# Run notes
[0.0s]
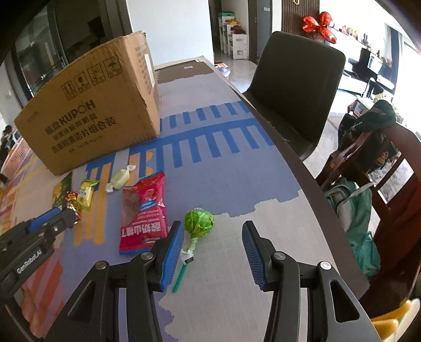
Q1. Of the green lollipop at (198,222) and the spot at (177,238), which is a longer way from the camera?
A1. The green lollipop at (198,222).

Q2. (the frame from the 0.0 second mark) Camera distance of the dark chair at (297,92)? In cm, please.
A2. 45.3 centimeters.

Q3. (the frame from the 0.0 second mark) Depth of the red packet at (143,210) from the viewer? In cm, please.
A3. 13.8 centimeters.

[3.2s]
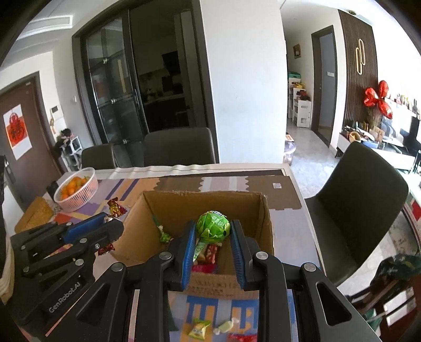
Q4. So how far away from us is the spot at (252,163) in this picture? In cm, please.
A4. 61.9 centimeters.

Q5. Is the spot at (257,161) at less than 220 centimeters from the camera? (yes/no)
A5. Yes.

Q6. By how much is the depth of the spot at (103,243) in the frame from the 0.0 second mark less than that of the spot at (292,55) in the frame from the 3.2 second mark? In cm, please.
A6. 268.4 centimeters.

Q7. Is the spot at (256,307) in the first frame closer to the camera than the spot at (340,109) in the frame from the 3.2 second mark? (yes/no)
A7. Yes.

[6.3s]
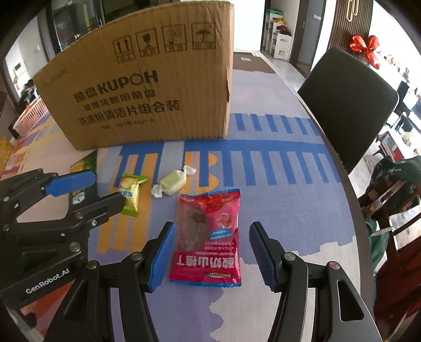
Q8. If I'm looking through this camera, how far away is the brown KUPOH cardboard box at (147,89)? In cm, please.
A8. 11.9 centimeters.

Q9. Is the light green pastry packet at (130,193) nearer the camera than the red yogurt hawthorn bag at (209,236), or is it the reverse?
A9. The red yogurt hawthorn bag.

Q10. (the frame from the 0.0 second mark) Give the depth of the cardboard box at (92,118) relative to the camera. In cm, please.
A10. 15.0 centimeters.

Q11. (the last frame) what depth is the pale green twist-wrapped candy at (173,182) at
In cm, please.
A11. 14.8 centimeters.

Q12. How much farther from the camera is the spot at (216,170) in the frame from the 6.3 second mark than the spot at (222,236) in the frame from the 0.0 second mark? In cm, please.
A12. 3.0 centimeters.

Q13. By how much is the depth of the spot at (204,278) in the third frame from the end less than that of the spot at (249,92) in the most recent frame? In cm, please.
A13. 13.2 centimeters.

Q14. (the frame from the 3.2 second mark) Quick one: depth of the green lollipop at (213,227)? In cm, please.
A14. 10.7 centimeters.

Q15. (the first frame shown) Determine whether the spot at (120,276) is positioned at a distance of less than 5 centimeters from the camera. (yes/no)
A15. No.

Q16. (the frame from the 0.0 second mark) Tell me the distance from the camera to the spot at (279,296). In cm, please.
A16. 4.8 centimeters.

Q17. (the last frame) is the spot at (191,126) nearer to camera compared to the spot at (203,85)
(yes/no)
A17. No.

